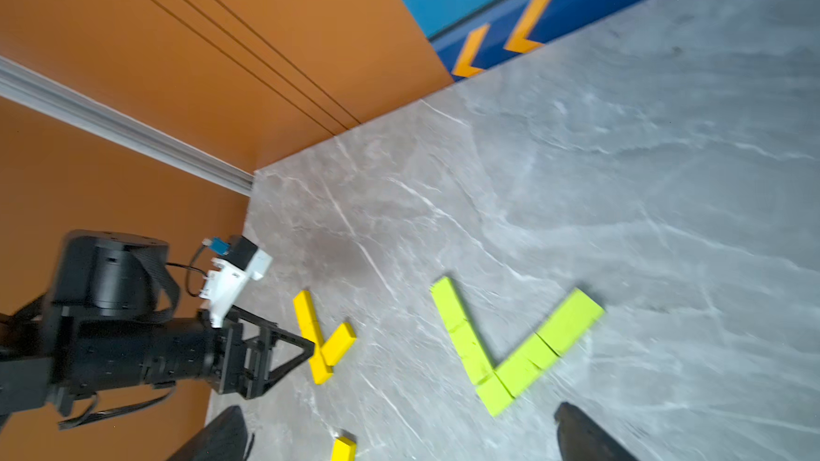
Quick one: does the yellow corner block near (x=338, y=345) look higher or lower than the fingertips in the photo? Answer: In the photo, the yellow corner block near (x=338, y=345) appears higher than the fingertips.
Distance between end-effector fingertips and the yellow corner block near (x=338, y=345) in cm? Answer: It measures 42.2cm.
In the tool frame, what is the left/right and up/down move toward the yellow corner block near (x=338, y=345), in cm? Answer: You'd move 10.3cm to the left and 26.4cm down.
